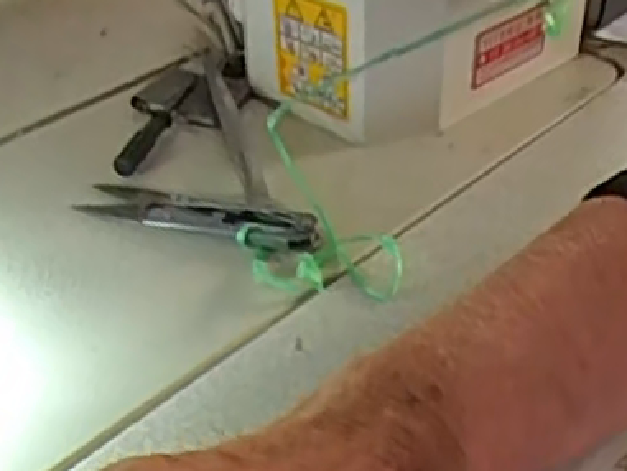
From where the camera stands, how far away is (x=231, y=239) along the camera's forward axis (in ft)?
1.25

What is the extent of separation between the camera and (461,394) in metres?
0.26

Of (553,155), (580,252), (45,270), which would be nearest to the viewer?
(580,252)

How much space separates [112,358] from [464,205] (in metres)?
0.15

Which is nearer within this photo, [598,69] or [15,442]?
[15,442]

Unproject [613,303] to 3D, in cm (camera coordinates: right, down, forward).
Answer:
(8.7, 2.0, 28.8)

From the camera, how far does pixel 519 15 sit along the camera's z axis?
0.44m

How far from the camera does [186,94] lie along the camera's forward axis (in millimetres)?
464

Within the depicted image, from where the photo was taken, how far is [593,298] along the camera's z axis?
0.29 meters

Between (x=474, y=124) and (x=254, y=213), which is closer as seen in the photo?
(x=254, y=213)

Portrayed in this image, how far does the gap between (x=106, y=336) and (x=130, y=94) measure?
157 mm

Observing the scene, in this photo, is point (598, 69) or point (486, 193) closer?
point (486, 193)

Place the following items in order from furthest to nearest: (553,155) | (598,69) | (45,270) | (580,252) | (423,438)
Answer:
(598,69) → (553,155) → (45,270) → (580,252) → (423,438)

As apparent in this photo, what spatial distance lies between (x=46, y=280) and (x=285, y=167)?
106 mm

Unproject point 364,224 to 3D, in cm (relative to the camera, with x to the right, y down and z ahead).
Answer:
(2.0, -0.4, 40.0)

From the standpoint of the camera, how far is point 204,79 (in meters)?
0.47

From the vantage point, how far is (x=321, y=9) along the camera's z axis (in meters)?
0.42

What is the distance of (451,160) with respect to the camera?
0.42 metres

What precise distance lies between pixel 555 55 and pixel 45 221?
0.25 m

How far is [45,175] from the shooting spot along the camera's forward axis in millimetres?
422

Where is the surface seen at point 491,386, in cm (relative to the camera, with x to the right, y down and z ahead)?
(4.7, 4.0, 26.1)

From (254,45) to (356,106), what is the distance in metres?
0.06

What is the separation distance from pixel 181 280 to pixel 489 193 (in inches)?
5.11
